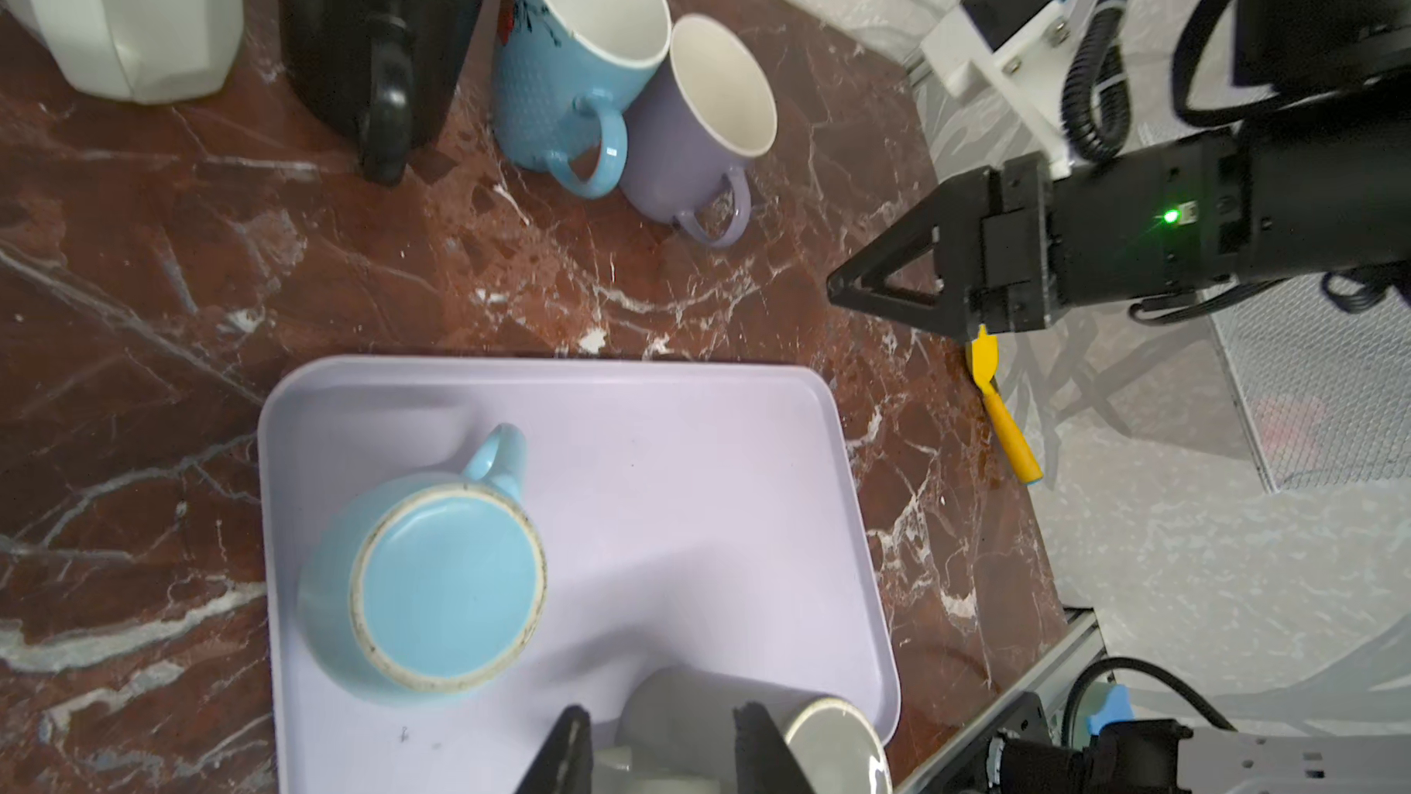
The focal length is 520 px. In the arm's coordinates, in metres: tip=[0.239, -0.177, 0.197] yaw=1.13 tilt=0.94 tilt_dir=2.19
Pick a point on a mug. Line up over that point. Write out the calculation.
Mug: pixel (422, 585)
Spot straight below the gripper: (434, 668)
Error right in the image ≈ -0.029 m
Error up in the image ≈ 0.028 m
Image right, in the arm's axes = (cos(yaw), sin(yaw)) = (cos(1.13), sin(1.13)) = (0.427, 0.904)
Image up, in the arm's axes = (-sin(yaw), cos(yaw)) = (-0.904, 0.427)
Move = error right * image right + error up * image up = -0.029 * (0.427, 0.904) + 0.028 * (-0.904, 0.427) = (-0.038, -0.014) m
Target = tip + move = (0.239, -0.177) + (-0.038, -0.014) = (0.201, -0.191) m
Length of the move = sqrt((-0.038)^2 + (-0.014)^2) = 0.040 m
Lined up before the move (within 0.02 m)? 0.040 >= 0.02, so no
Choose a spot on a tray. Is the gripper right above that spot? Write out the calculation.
Tray: pixel (691, 501)
Spot straight below the gripper: (434, 668)
Error right in the image ≈ 0.146 m
Error up in the image ≈ 0.089 m
Image right, in the arm's axes = (cos(yaw), sin(yaw)) = (cos(1.13), sin(1.13)) = (0.427, 0.904)
Image up, in the arm's axes = (-sin(yaw), cos(yaw)) = (-0.904, 0.427)
Move = error right * image right + error up * image up = 0.146 * (0.427, 0.904) + 0.089 * (-0.904, 0.427) = (-0.018, 0.170) m
Target = tip + move = (0.239, -0.177) + (-0.018, 0.170) = (0.221, -0.007) m
Length of the move = sqrt((-0.018)^2 + 0.170^2) = 0.171 m
Lined up (within 0.02 m)? 0.171 >= 0.02, so no
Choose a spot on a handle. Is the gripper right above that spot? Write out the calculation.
Handle: pixel (726, 239)
Spot straight below the gripper: (434, 668)
Error right in the image ≈ 0.139 m
Error up in the image ≈ 0.242 m
Image right, in the arm's axes = (cos(yaw), sin(yaw)) = (cos(1.13), sin(1.13)) = (0.427, 0.904)
Image up, in the arm's axes = (-sin(yaw), cos(yaw)) = (-0.904, 0.427)
Move = error right * image right + error up * image up = 0.139 * (0.427, 0.904) + 0.242 * (-0.904, 0.427) = (-0.159, 0.229) m
Target = tip + move = (0.239, -0.177) + (-0.159, 0.229) = (0.080, 0.052) m
Length of the move = sqrt((-0.159)^2 + 0.229^2) = 0.279 m
Lined up (within 0.02 m)? 0.279 >= 0.02, so no
